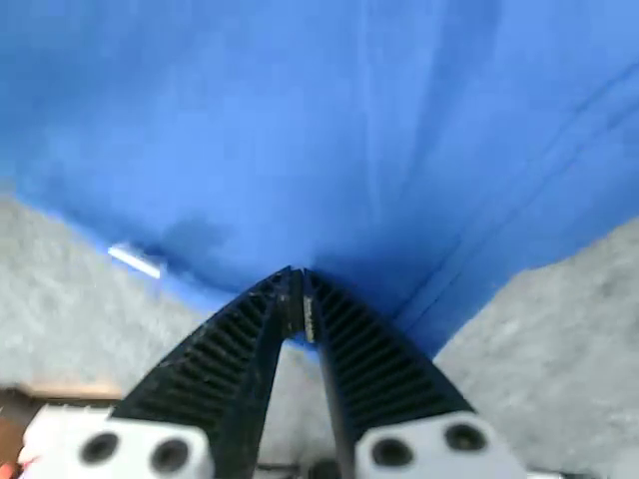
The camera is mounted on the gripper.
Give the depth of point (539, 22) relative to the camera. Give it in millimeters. 111 millimeters
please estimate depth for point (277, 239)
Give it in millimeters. 161 millimeters
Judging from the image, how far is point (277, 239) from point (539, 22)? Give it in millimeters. 100 millimeters
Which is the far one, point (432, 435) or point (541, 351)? point (541, 351)
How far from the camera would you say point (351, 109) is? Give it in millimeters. 133 millimeters
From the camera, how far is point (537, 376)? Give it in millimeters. 184 millimeters
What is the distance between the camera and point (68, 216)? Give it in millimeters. 170 millimeters
